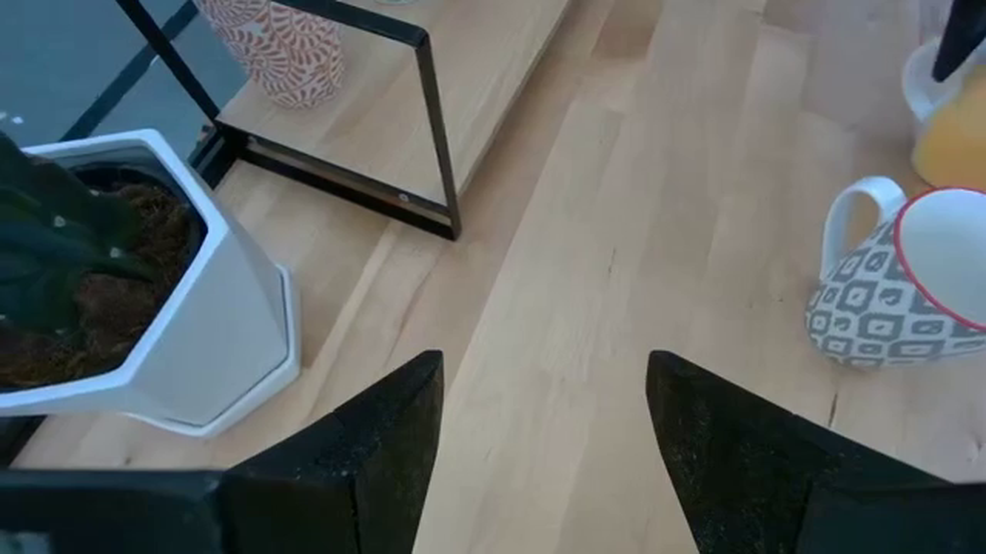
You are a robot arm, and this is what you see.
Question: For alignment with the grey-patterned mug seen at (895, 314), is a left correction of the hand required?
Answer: no

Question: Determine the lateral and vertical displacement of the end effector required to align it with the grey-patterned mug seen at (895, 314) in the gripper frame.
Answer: right by 8.0 in / down by 2.0 in

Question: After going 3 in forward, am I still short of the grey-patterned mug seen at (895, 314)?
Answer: yes

